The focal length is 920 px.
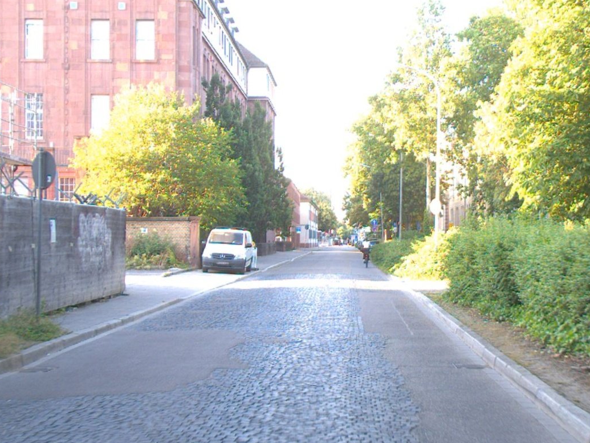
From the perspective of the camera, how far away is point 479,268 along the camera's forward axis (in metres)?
20.4

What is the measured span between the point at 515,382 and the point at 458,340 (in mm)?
4884

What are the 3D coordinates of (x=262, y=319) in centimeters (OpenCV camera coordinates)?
(-68, 196, 1933)

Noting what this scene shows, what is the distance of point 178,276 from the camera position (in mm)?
38520

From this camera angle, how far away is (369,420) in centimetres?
842

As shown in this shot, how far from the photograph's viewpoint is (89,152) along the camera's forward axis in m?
47.2

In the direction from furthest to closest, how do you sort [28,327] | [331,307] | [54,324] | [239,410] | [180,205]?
[180,205], [331,307], [54,324], [28,327], [239,410]

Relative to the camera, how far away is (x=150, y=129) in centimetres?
4350

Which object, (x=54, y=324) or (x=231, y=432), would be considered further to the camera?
(x=54, y=324)

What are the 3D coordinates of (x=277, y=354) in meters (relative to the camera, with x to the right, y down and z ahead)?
(-0.25, 1.83, 13.38)

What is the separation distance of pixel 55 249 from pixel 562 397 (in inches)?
478

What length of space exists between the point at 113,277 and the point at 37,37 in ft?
120

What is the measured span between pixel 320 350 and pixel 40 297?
6259 millimetres

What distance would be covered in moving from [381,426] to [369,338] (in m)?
7.38

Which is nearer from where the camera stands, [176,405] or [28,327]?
[176,405]

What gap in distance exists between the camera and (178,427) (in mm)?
8115

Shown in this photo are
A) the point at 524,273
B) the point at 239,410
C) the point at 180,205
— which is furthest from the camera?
the point at 180,205

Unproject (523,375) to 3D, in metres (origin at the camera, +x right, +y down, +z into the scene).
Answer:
(2.64, 1.69, 10.44)

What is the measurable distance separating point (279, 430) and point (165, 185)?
35588mm

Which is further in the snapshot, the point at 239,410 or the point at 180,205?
the point at 180,205

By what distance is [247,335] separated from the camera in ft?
53.5

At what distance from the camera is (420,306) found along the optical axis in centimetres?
2337

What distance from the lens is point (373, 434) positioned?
25.6 ft
